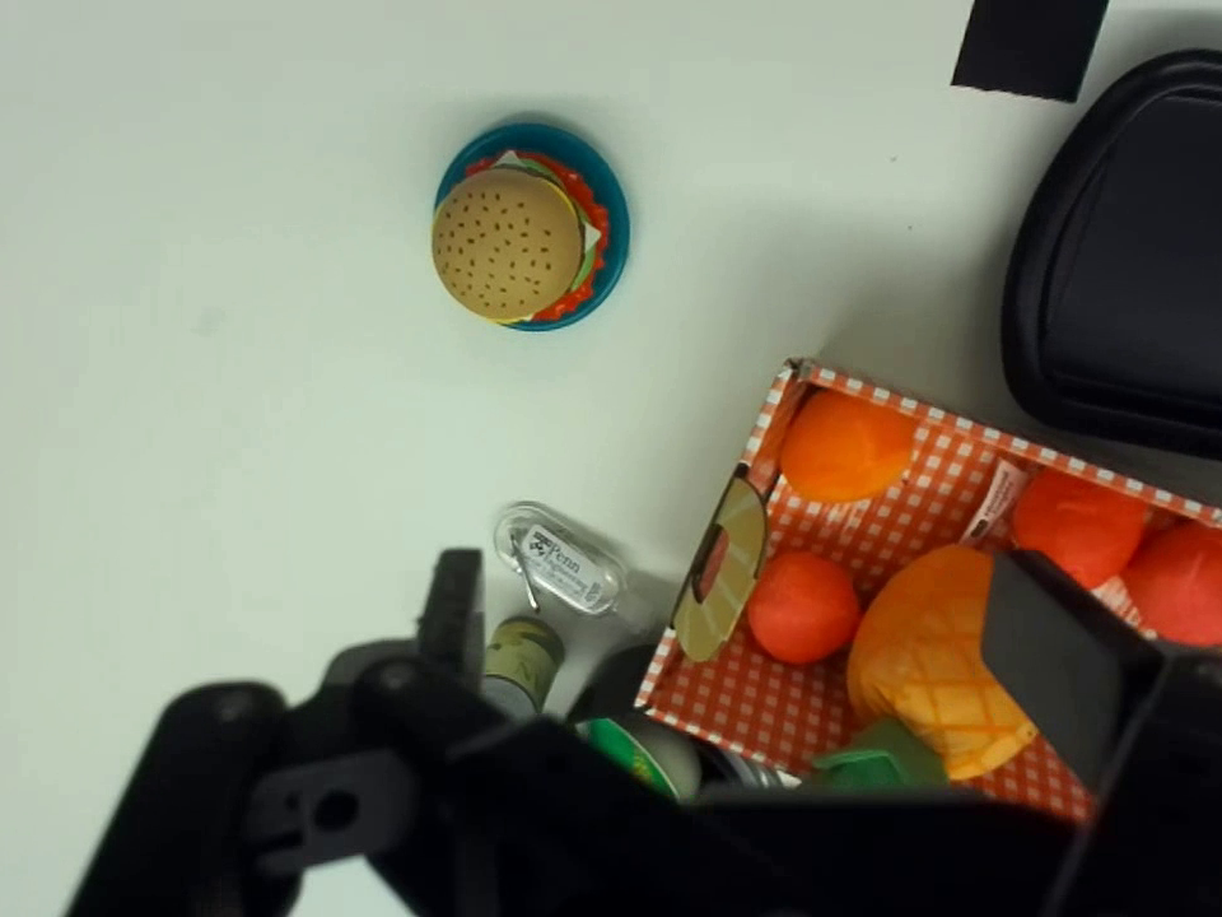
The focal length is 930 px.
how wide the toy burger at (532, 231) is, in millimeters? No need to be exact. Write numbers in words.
Ninety-three millimetres.
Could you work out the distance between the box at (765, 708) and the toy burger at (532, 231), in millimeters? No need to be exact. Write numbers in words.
Two hundred forty-six millimetres.
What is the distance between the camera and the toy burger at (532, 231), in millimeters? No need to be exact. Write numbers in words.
Three hundred ninety-eight millimetres.
